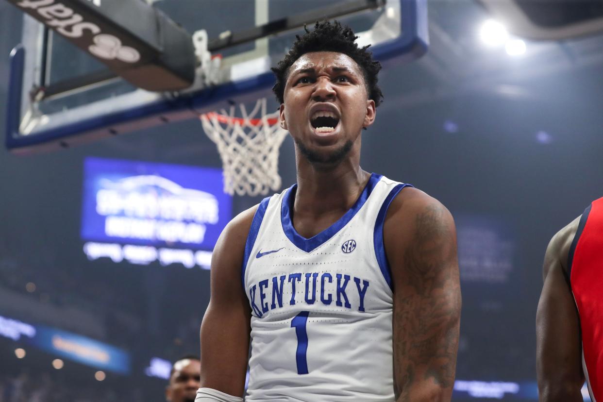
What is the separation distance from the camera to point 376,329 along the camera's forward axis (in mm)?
1795

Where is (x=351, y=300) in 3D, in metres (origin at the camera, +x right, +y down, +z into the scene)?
(0.13, 0.26, 1.81)

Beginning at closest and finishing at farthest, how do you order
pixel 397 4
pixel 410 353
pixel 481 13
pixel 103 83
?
1. pixel 410 353
2. pixel 397 4
3. pixel 103 83
4. pixel 481 13

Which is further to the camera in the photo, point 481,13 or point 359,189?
point 481,13

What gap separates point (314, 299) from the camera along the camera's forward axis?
72.4 inches

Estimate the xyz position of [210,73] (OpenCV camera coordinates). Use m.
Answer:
(-0.53, -0.75, 4.06)

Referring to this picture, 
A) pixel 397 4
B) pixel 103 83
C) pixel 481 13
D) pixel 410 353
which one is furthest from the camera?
pixel 481 13

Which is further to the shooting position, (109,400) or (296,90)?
(109,400)

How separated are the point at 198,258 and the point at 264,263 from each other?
448 inches

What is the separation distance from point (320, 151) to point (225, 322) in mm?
587

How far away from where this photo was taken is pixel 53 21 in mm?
3658

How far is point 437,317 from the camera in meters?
1.72

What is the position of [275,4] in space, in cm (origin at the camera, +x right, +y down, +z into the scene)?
(-17, -129, 450)

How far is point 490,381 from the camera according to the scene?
12203 millimetres

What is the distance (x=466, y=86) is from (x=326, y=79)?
12.1 m

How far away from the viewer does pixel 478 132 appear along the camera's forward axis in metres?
13.6

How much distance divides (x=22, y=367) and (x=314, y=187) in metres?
12.0

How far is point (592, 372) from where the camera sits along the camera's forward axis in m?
1.71

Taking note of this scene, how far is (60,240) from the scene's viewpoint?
45.1ft

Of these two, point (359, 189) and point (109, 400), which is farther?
point (109, 400)

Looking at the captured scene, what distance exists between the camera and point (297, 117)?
6.60 ft

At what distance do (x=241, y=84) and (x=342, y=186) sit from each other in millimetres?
2068

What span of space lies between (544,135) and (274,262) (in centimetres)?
1255
